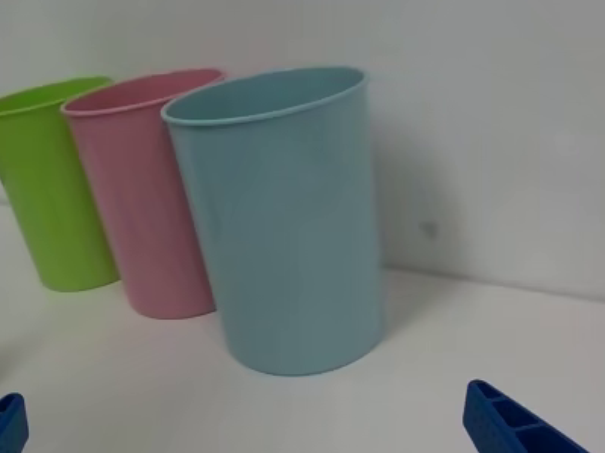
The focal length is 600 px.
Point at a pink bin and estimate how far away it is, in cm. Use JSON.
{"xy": [147, 188], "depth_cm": 54.0}
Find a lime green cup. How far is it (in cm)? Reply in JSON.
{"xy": [46, 184], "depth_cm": 65.5}
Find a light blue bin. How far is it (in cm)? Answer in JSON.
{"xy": [282, 214], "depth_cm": 42.7}
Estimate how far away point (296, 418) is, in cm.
44.8
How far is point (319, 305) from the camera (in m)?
0.464
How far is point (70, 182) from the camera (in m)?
0.653
